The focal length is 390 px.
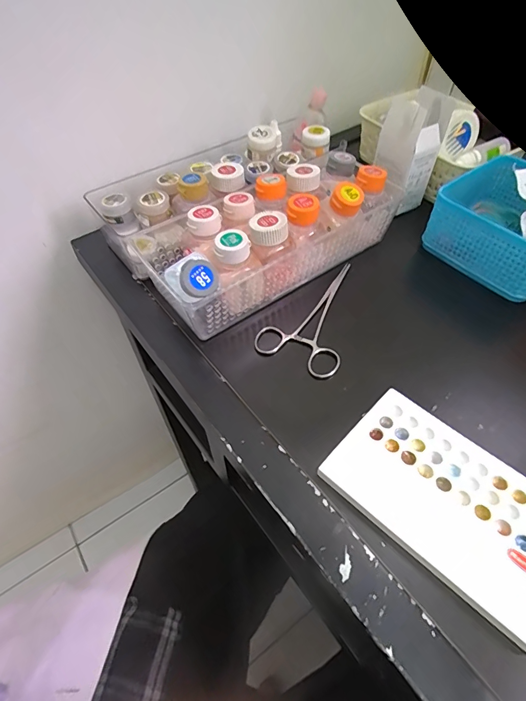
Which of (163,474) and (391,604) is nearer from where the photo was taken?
(391,604)

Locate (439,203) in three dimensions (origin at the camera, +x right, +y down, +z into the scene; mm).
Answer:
(178, -149, 399)

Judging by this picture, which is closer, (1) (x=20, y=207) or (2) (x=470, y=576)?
(2) (x=470, y=576)

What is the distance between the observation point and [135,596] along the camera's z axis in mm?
352

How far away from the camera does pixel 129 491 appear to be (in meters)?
0.979

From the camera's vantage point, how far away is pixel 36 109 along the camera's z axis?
0.878 ft

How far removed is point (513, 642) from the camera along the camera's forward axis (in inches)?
8.70

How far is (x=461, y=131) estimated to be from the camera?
0.444 m

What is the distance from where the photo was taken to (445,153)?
45.0 centimetres

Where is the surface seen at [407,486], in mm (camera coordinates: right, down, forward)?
(101, 95, 275)

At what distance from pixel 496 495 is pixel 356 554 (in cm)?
10.4

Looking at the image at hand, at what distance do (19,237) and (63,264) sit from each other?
0.075 m

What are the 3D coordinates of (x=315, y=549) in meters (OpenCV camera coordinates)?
(0.034, 0.128, 0.254)

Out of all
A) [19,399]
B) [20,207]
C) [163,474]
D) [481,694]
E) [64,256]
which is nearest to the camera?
[481,694]

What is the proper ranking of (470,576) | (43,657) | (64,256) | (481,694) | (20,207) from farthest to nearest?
(64,256) → (20,207) → (43,657) → (470,576) → (481,694)

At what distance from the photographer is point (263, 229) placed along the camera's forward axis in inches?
13.52

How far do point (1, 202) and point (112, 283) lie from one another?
0.418 feet

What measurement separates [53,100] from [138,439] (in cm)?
63.1

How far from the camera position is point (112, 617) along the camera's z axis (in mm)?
333

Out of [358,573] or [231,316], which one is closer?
[358,573]

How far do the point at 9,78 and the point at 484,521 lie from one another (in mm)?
380

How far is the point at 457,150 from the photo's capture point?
0.454 metres

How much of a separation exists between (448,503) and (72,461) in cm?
68.9
